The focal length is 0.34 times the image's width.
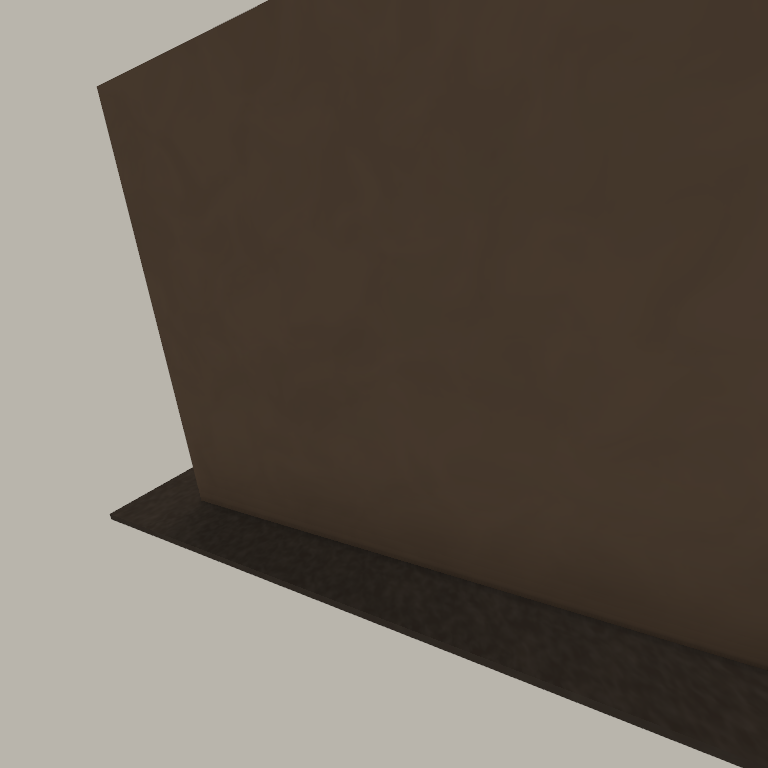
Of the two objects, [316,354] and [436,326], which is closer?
[436,326]

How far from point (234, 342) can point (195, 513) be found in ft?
4.691

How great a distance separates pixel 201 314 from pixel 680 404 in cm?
237.7

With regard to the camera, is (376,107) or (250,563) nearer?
(376,107)

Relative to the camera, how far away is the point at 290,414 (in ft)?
5.786

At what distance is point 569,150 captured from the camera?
98.0 centimetres

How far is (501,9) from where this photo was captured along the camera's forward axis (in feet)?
3.099

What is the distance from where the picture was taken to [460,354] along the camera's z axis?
1.298 m

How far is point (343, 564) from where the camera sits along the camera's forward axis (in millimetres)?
1756

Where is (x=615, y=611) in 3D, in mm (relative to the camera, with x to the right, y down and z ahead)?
(1085, 1066, 1369)

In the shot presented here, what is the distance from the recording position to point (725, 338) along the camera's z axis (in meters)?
0.969

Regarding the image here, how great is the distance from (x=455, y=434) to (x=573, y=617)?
1.067 meters

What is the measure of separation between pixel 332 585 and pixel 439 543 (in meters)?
0.642

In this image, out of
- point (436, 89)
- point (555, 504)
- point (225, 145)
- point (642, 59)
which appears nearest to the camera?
point (642, 59)

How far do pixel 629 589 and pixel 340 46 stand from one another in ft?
8.476

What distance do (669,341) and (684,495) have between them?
2.026ft

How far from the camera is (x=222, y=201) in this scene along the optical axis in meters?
1.522

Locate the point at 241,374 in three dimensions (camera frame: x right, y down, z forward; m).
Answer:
(-0.888, -0.059, 1.819)

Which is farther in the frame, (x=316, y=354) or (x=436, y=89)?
(x=316, y=354)

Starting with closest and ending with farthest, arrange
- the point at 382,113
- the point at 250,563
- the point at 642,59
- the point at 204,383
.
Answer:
the point at 642,59 → the point at 382,113 → the point at 250,563 → the point at 204,383

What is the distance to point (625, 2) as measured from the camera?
0.847 m

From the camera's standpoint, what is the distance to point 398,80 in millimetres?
1098

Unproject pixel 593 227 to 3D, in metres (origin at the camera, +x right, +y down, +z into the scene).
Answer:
(0.726, -0.543, 1.012)
